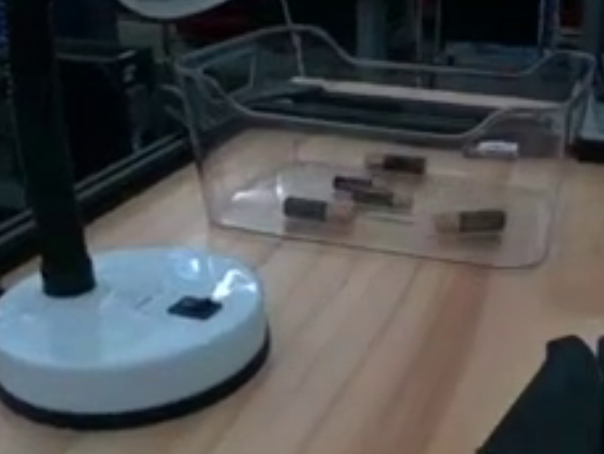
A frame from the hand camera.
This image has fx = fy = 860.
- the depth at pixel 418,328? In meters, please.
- 0.461 meters
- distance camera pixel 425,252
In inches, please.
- 21.5 inches
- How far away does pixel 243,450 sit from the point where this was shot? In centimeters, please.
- 37.6 centimeters
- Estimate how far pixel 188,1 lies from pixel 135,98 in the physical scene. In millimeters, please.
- 2314 millimeters
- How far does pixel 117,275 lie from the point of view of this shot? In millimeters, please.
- 468 millimeters
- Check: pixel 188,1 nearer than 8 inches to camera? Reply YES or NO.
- NO
